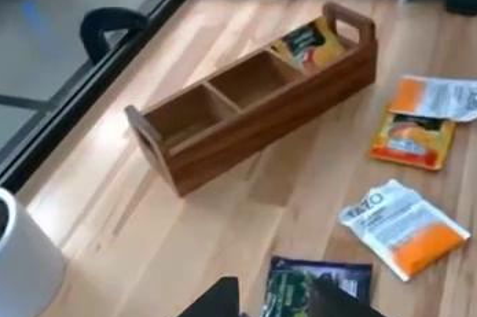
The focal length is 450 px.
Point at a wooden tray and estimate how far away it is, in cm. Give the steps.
Pixel: (279, 99)
Opposite edges: (146, 156), (375, 37)
Apparent size = √((375 − 146)² + (156 − 37)²) = 258 px
Physical size ≈ 25.4 cm
Distance = focal length × physical size ÷ apparent size = 450 × 25.4 ÷ 258 = 44.3 cm
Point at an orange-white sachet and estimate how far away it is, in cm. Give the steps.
Pixel: (404, 228)
Opposite edges: (368, 193), (437, 258)
Apparent size = √((437 − 368)² + (258 − 193)²) = 95 px
Physical size ≈ 7.8 cm
Distance = focal length × physical size ÷ apparent size = 450 × 7.8 ÷ 95 = 36.9 cm
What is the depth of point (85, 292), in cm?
36.4
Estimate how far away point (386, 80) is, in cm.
46.7
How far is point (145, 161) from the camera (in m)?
0.453
